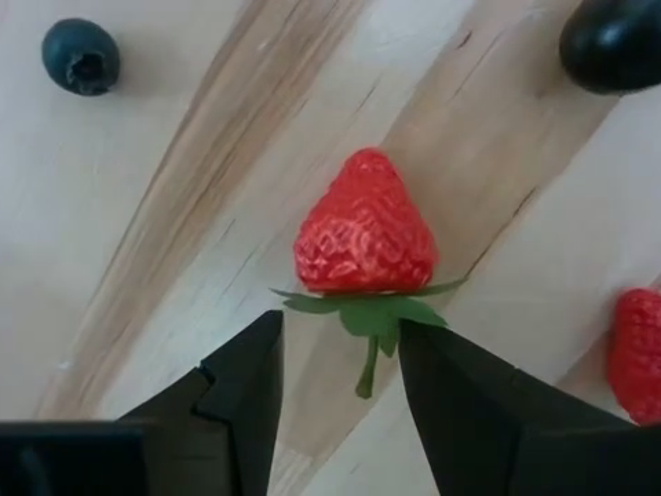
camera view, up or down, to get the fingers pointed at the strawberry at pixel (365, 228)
up
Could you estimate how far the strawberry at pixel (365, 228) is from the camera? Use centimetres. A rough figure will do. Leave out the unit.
10
